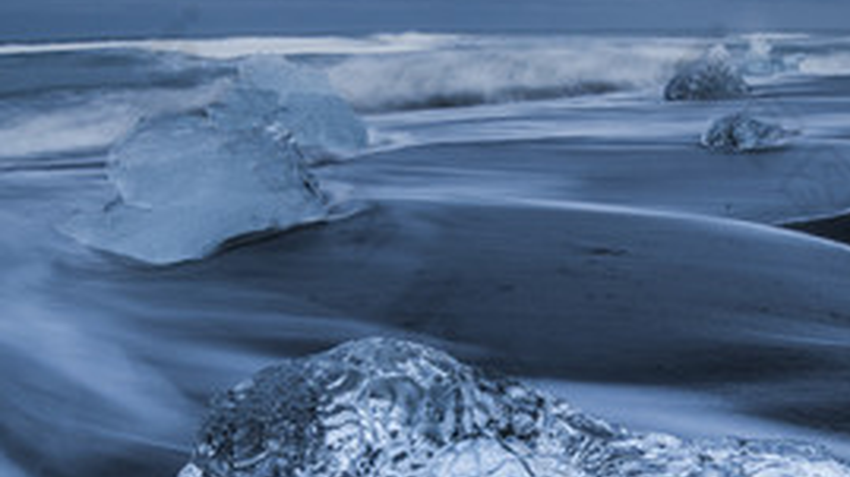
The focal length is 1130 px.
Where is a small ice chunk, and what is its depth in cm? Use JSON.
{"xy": [200, 187], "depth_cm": 362.1}
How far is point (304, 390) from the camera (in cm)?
143.4
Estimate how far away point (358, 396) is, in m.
1.40
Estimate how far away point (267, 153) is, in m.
3.74
